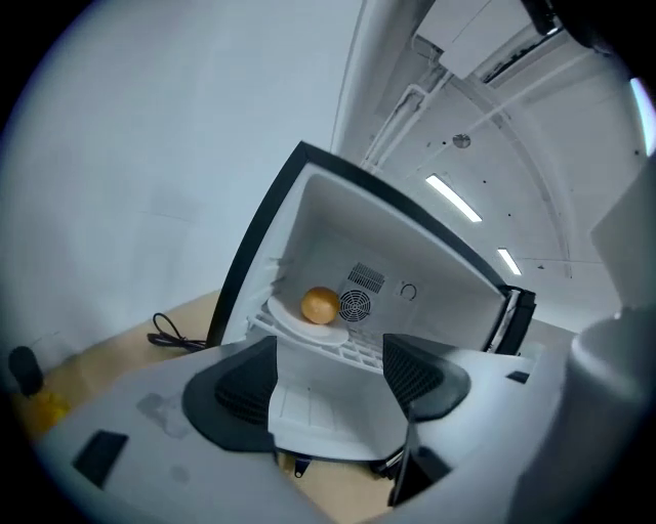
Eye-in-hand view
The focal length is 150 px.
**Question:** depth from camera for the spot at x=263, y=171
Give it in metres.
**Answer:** 0.545

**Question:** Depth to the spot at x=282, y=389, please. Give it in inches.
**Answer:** 11.4

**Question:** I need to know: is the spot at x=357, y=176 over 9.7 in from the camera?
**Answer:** no

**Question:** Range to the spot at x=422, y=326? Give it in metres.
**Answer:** 0.324

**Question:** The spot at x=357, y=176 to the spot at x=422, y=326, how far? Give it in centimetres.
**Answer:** 36.0

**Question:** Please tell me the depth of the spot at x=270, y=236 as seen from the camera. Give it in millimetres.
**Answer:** 148

